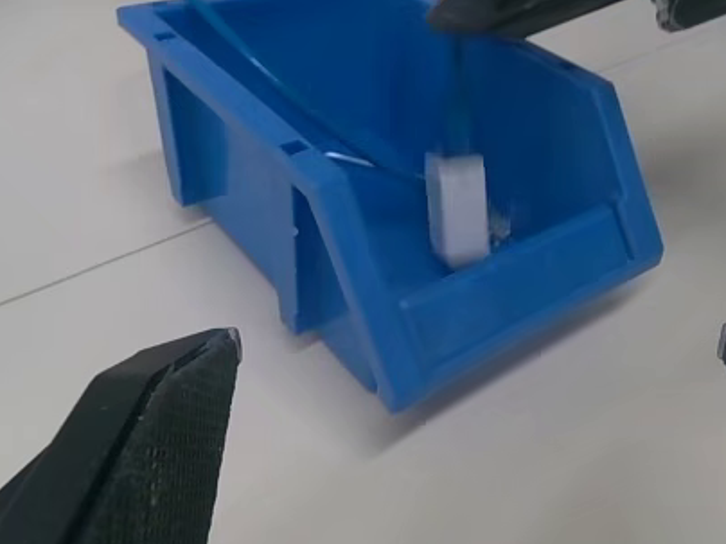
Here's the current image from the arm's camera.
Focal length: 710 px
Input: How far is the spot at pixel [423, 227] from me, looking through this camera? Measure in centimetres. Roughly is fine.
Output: Roughly 29cm
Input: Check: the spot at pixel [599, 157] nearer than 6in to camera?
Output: No
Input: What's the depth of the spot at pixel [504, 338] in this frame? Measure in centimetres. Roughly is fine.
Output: Roughly 22cm
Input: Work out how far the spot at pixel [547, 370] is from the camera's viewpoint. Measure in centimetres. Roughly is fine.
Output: Roughly 24cm
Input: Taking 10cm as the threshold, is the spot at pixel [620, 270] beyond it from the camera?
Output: Yes
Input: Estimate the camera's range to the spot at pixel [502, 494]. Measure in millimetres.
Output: Roughly 202mm
